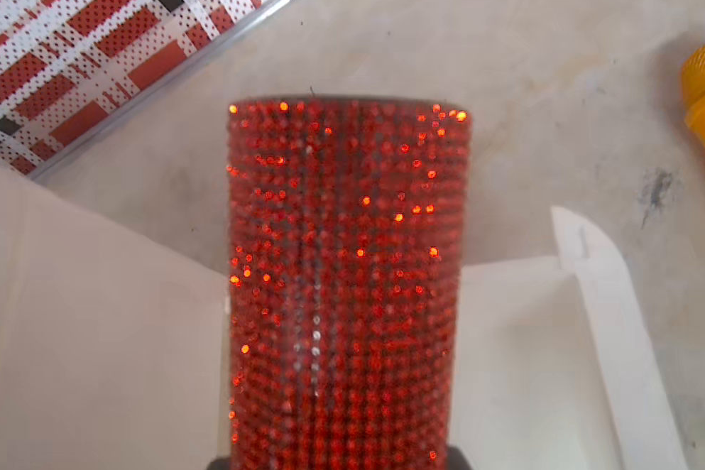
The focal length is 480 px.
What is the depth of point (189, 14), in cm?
49.9
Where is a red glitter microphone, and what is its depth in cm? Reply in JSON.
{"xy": [346, 171], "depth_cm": 6.8}
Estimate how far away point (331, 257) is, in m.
0.069
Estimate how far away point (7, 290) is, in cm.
10.8
